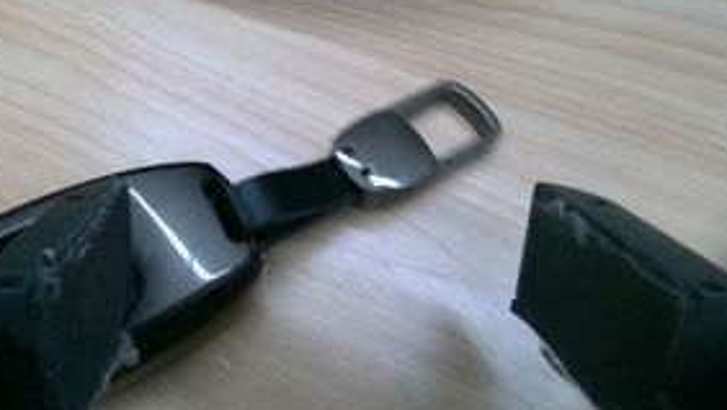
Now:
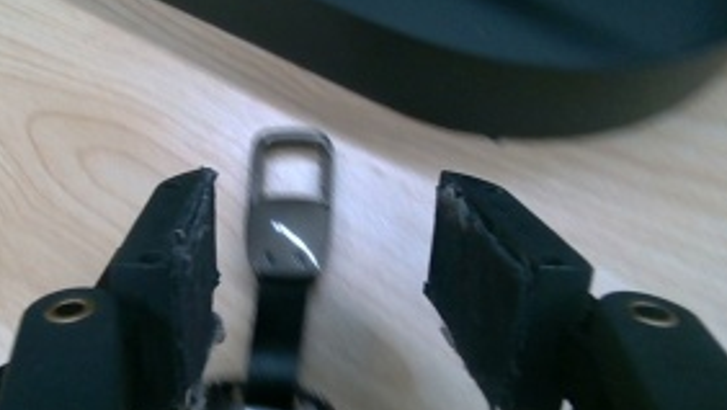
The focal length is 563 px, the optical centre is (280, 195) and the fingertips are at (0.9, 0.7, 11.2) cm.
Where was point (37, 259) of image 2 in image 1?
out of view
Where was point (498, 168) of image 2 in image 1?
[352, 17]
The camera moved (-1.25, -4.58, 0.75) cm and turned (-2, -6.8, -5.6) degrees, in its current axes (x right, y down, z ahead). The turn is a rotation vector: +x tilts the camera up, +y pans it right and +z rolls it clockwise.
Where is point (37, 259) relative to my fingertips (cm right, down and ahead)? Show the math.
Same point in image 1: out of view, so can't triangulate
Depth by eye ~ 14.1 cm
Right of the camera = (x - centre x) * depth / focal length = (37 - 280) * 14.1 / 563 = -6.1 cm
Down from the camera = (y - centre y) * depth / focal length = (259 - 195) * 14.1 / 563 = 1.6 cm
From the fingertips = (right, down, depth) - fingertips = (-6.1, 1.6, 14.1) - (0.9, 0.7, 11.2) = (-7.0, 0.9, 2.9) cm
Would the fingertips close on that exact spot? no
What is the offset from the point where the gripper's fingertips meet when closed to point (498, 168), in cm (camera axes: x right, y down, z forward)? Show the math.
Same point in image 1: (352, 17)
Lens distortion: small
With the camera's turn undone = (352, 17) rotated by (2, 6.8, 5.6) degrees = (441, 2)
Parallax in y = 2 - 168 = -166 px
Pixels from centre = 2 - 195 = -193 px
Depth = (focal length * move down - pixels from centre * move ahead) / parallax = (563 * (-4.58) - (-193) * 0.75) / (-166) = (-2578.54 - (-144.75)) / (-166) = -2433.79 / (-166) = 14.7 cm
Right of the camera = (x - centre x) * depth / focal length = (498 - 280) * 14.7 / 563 = 5.7 cm
Down from the camera = (y - centre y) * depth / focal length = (168 - 195) * 14.7 / 563 = -0.7 cm
From the fingertips = (right, down, depth) - fingertips = (5.7, -0.7, 14.7) - (0.9, 0.7, 11.2) = (4.8, -1.4, 3.5) cm
Would the fingertips close on that exact spot? no
